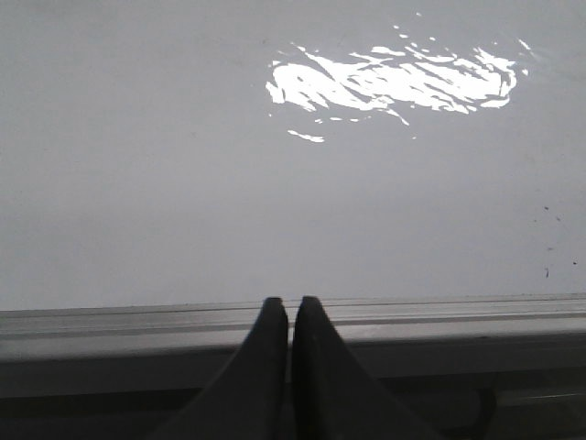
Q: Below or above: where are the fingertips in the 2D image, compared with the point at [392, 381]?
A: above
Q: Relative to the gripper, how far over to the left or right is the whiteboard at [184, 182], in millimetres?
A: 46 left
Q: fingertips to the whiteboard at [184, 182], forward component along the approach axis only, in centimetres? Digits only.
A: 9.3
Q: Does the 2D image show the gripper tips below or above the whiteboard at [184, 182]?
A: below
